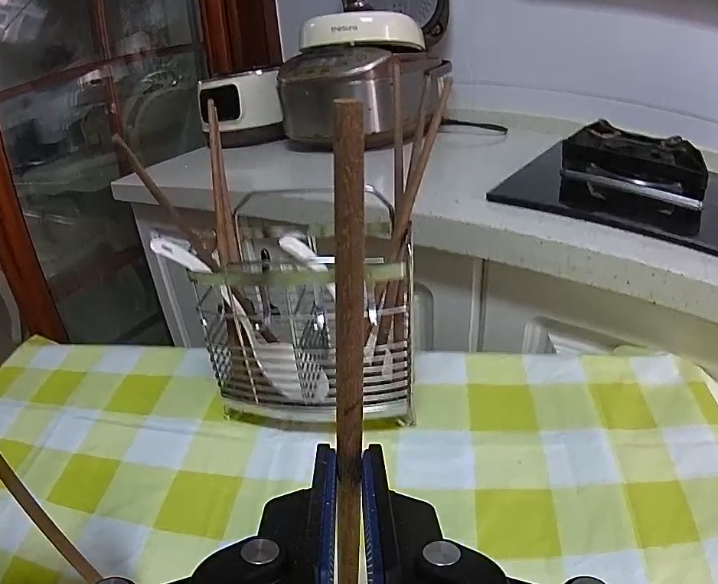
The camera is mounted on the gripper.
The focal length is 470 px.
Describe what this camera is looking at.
A black gripper holds a brown wooden stick upright above a table covered with a yellow, green and white checked cloth. Behind it is a metal wire holder with chopsticks and white spoons in it. Further back, a pale kitchen counter has a rice cooker-like appliance and a black hob on it.
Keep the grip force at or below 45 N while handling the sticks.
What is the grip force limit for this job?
45 N
Give me the difference in range between the black hob at pixel (633, 175) and the surface at (305, 468), the first being farther.
21.7 centimeters
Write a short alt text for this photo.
A robot gripper holding a wooden stick in front of a wire utensil holder in a kitchen.
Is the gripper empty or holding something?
It is holding a brown wooden stick between its jaws.
